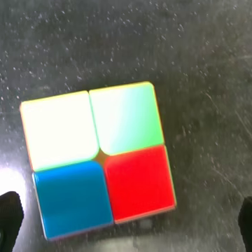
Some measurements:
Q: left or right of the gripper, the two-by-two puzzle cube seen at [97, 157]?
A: left
